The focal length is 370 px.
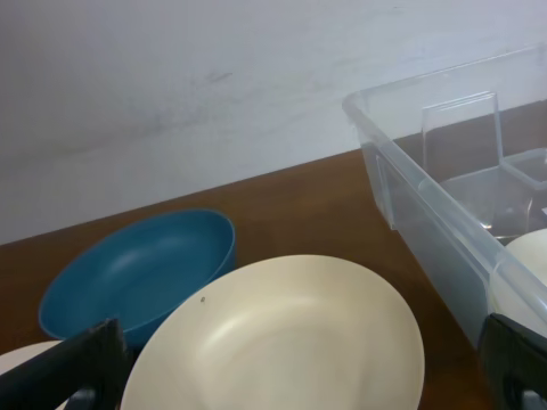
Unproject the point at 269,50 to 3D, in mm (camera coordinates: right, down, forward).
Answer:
(-5, -224, 538)

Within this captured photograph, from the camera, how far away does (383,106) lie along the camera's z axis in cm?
41.0

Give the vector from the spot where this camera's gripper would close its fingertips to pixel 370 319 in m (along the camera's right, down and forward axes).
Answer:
(0.067, 0.054, 0.182)

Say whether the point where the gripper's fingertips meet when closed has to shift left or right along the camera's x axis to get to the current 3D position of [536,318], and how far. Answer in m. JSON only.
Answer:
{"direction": "right", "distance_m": 0.089}

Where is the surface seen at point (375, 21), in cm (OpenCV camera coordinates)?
(14.9, -26.9, 52.7)

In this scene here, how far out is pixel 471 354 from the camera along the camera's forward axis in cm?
25.6

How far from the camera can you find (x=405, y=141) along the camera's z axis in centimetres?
43.6

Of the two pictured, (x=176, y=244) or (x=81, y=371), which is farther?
(x=176, y=244)

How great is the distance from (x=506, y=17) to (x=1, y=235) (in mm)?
881

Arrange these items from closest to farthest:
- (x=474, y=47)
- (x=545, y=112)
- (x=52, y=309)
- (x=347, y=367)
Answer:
(x=347, y=367) < (x=52, y=309) < (x=545, y=112) < (x=474, y=47)

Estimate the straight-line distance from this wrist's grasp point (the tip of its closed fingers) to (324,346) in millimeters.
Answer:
220

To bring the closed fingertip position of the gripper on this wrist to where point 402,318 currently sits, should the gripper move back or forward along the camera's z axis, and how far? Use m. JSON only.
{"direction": "forward", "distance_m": 0.152}

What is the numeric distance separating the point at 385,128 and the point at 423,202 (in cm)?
24.1

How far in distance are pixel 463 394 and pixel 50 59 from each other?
2.015 feet

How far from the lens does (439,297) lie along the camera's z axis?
306mm

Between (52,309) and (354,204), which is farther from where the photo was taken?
(354,204)

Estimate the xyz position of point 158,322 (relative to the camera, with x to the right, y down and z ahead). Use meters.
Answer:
(-0.096, 0.100, 0.323)

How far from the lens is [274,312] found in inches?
13.05

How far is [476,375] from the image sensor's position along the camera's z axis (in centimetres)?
24.3

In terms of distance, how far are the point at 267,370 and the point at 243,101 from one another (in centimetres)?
40.2

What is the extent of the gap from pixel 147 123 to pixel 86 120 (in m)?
0.087

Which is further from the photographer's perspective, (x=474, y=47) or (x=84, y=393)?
(x=474, y=47)

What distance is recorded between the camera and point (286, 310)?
330 millimetres

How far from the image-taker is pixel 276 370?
29.1 centimetres

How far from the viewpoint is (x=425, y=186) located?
20.3cm

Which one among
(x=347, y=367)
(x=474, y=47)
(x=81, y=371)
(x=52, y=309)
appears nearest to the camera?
(x=81, y=371)

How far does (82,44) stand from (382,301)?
51.2 cm
